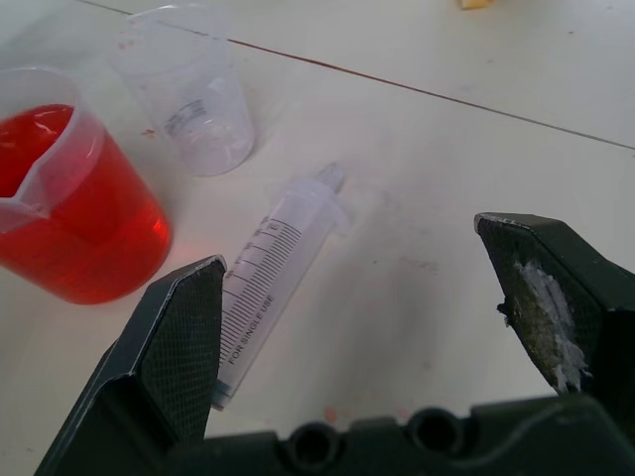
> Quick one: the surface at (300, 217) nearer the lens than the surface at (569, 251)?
no
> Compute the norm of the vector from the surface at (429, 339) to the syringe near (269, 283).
3 inches
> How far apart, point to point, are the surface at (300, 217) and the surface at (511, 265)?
6 inches
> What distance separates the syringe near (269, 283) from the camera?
8 inches
